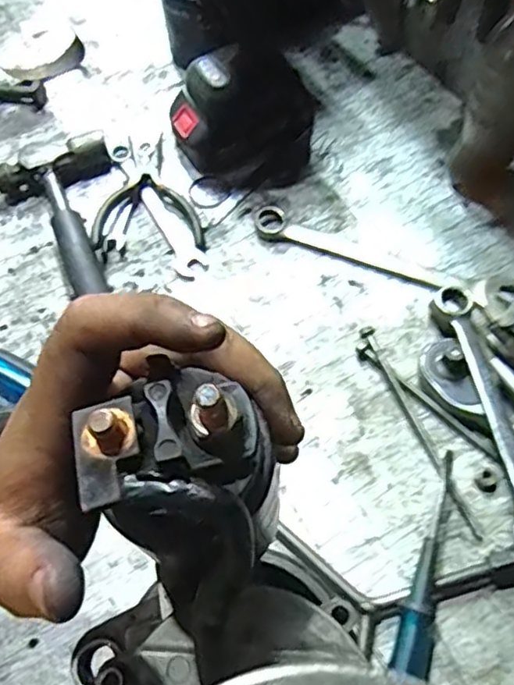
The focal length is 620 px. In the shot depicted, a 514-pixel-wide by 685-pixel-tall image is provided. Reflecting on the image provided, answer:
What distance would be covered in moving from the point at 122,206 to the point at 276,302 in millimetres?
171

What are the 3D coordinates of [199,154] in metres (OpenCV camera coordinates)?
(-0.053, -0.173, 0.558)

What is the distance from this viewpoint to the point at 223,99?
525 mm

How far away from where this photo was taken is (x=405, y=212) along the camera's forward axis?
0.543m

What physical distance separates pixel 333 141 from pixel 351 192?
6.3 centimetres

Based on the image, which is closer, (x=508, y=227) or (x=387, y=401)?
(x=387, y=401)

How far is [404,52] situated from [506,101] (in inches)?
8.74

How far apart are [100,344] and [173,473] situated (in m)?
0.041

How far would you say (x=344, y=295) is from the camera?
50.7 cm

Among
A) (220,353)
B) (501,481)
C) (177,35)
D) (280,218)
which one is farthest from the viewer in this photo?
(177,35)

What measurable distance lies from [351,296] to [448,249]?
0.314 ft

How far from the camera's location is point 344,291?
0.509 metres

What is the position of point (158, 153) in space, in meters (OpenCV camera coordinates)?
(-0.095, -0.182, 0.583)

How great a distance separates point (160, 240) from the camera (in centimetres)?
54.3

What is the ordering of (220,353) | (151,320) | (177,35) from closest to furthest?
(151,320), (220,353), (177,35)

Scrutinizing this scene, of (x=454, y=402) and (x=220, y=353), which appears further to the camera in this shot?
(x=454, y=402)

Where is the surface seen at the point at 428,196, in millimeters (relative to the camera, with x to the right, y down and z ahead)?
(154, -132, 549)

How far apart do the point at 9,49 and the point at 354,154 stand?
412 millimetres

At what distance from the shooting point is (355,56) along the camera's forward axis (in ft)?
2.103

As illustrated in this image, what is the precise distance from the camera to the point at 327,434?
1.479 feet

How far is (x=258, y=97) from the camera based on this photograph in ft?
1.762

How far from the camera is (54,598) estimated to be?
5.91 inches

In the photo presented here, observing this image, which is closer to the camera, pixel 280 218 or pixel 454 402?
pixel 454 402
